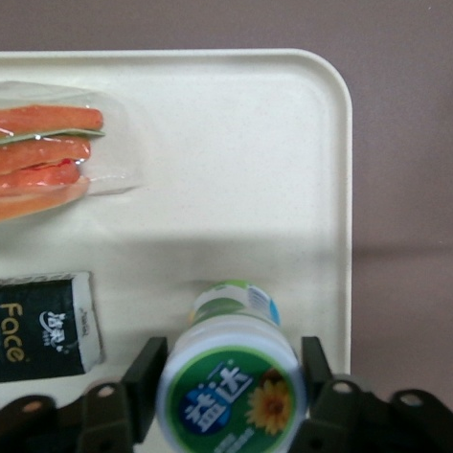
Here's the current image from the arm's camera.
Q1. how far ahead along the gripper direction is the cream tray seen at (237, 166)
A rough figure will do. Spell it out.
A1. Three inches

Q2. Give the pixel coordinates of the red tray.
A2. Not found

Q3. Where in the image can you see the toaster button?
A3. Not in view

